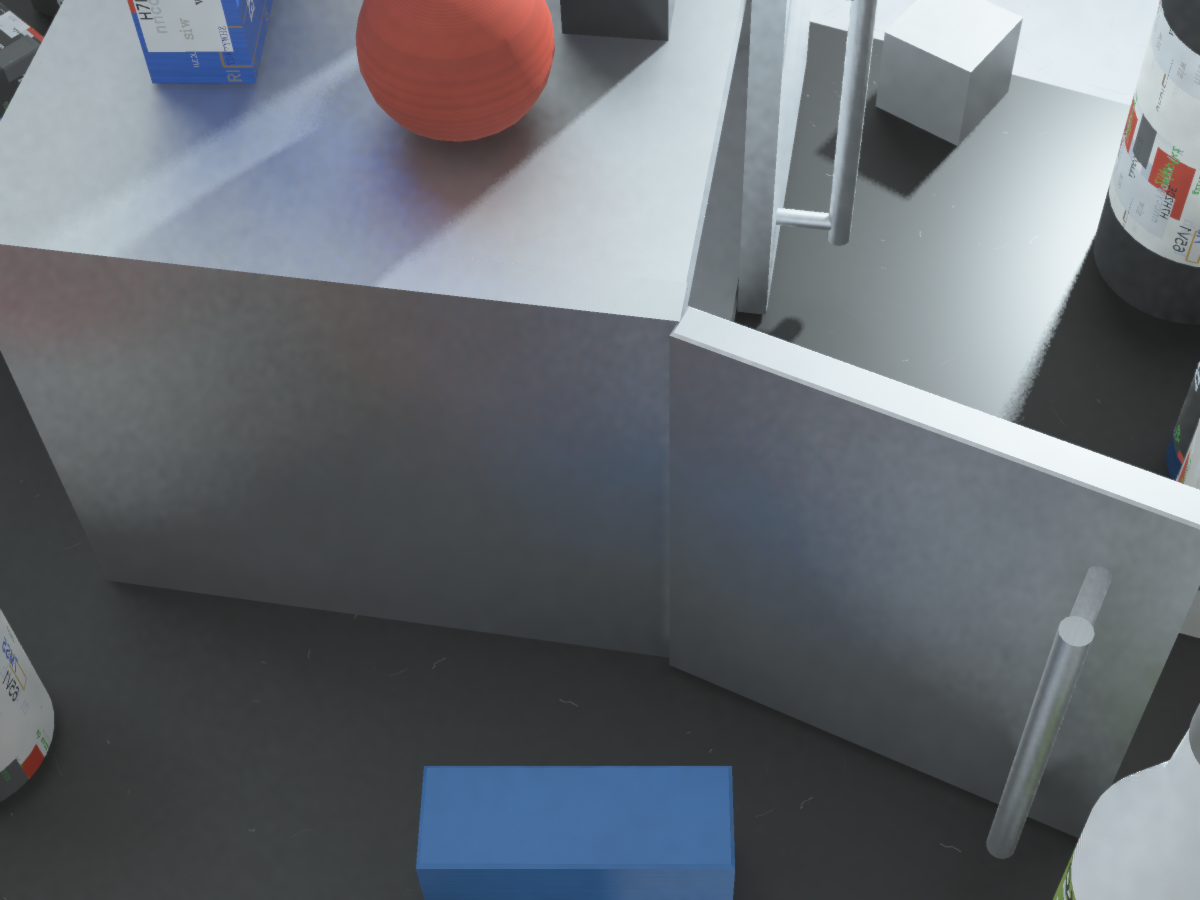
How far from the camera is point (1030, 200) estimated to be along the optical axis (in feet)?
3.035

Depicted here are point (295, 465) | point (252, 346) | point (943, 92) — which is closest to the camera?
point (252, 346)

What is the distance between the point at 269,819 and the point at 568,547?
0.165m

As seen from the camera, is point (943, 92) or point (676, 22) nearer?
point (676, 22)

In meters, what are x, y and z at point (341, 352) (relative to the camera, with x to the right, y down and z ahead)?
(-0.091, -0.034, 0.642)

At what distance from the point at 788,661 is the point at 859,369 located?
6.90 inches

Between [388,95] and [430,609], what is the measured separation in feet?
0.809

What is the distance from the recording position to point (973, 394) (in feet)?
2.798

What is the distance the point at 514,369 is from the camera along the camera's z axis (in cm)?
63.2

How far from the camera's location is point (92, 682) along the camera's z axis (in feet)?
2.546

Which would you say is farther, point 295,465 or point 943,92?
point 943,92

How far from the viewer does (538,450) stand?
2.194 feet

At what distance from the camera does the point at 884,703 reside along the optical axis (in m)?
0.709

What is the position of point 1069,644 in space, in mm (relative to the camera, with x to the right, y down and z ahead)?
(143, 59, 557)

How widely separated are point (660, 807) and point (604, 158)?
23.6cm

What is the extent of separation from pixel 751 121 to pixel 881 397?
9.54 inches

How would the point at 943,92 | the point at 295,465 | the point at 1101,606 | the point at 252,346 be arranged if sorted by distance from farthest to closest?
the point at 943,92
the point at 295,465
the point at 252,346
the point at 1101,606

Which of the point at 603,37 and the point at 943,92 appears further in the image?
the point at 943,92

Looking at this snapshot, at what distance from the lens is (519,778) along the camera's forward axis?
2.220ft

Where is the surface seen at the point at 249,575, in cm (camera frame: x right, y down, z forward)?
(-15.0, 5.4, 78.1)

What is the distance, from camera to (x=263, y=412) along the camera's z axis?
680 mm

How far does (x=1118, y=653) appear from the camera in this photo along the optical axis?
2.005 feet

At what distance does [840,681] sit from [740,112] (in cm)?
35.4
